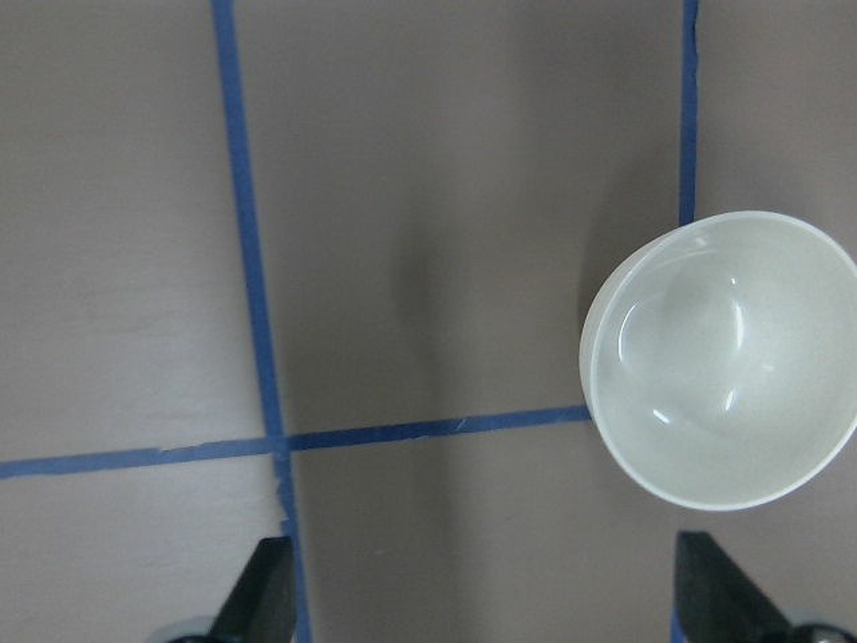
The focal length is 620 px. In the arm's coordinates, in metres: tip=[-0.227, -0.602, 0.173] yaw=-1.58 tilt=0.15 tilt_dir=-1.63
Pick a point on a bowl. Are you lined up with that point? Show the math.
Bowl: pixel (718, 342)
Going straight down, the gripper lands at: (405, 386)
Offset right in the picture ≈ 0.185 m
Offset up in the picture ≈ 0.019 m
Picture right, in the arm's axes = (cos(yaw), sin(yaw)) = (cos(-1.58), sin(-1.58)) = (-0.009, -1.000)
Picture up, in the arm's axes = (-sin(yaw), cos(yaw)) = (1.000, -0.009)
Move = offset right × picture right + offset up × picture up = 0.185 × (-0.009, -1.000) + 0.019 × (1.000, -0.009) = (0.017, -0.185) m
New position = tip + move = (-0.227, -0.602) + (0.017, -0.185) = (-0.210, -0.787) m
Distance to move = √(0.017² + (-0.185)²) = 0.186 m
Lined up (within 0.02 m)? 0.186 ≥ 0.02, so no
